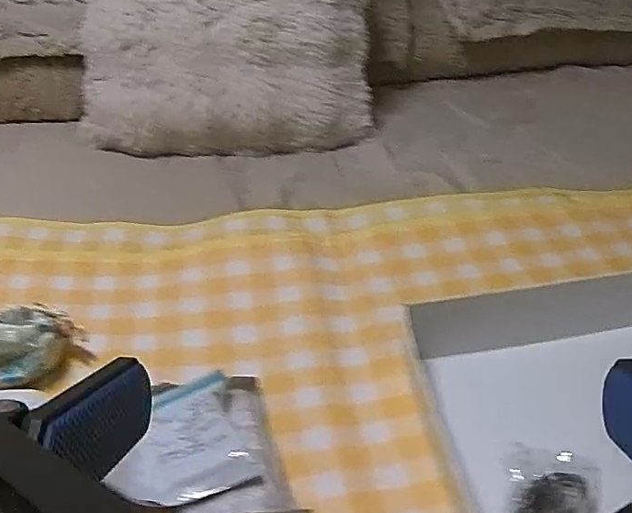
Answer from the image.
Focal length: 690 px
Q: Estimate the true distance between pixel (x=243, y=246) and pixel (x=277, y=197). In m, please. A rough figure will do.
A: around 0.10 m
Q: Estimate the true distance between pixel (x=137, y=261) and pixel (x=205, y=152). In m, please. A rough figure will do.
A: around 0.22 m
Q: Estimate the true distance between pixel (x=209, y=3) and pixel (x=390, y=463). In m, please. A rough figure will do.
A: around 0.56 m
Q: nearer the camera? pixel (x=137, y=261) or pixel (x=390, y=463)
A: pixel (x=390, y=463)
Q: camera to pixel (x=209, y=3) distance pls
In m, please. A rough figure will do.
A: around 0.74 m
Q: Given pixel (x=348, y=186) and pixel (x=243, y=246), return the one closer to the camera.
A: pixel (x=243, y=246)
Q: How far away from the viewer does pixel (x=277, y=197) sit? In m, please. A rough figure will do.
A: around 0.70 m
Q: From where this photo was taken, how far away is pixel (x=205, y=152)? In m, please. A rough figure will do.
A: around 0.79 m
